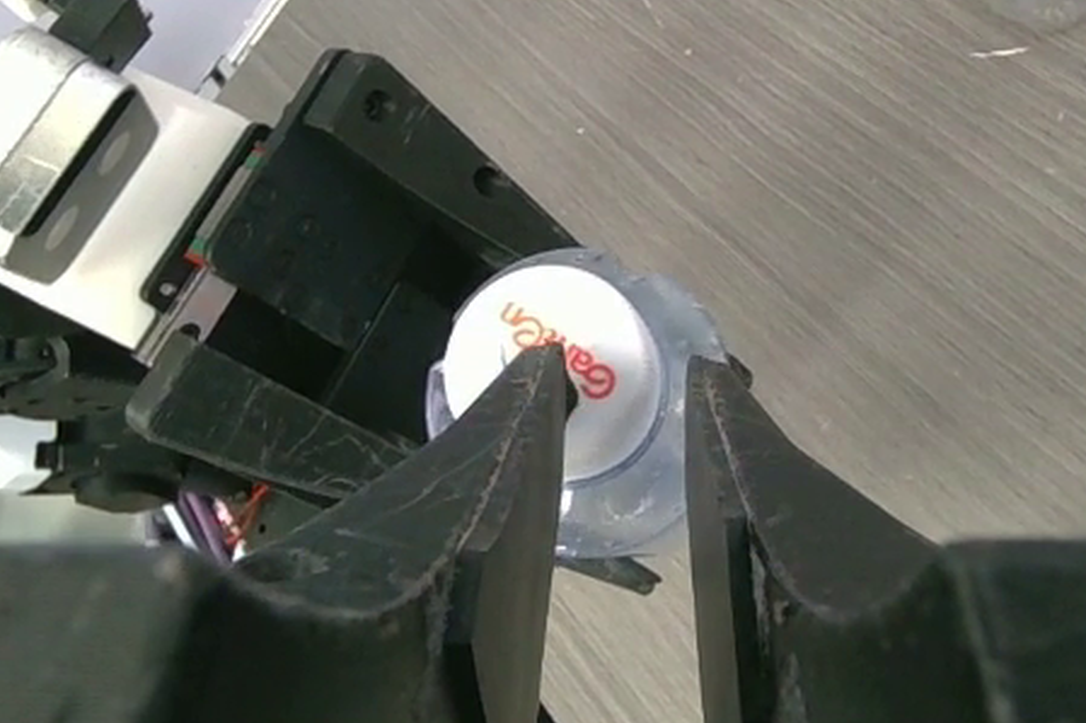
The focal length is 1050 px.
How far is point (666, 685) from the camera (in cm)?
47.8
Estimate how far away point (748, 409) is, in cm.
11.7
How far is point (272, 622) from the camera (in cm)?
4.2
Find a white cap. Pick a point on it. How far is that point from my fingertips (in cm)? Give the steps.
Where the fingertips would meet: pixel (618, 375), depth ≈ 14.9 cm
White cap: pixel (552, 303), depth ≈ 16.0 cm
Forward = object depth - fingertip depth = 16.0 - 14.9 = 1.1 cm
Right of the fingertips ≈ -1.0 cm
Down from the fingertips ≈ -1.0 cm
Total distance = √(forward² + right² + down²) = √(1.1² + (-1.0)² + (-1.0)²) = 1.8 cm
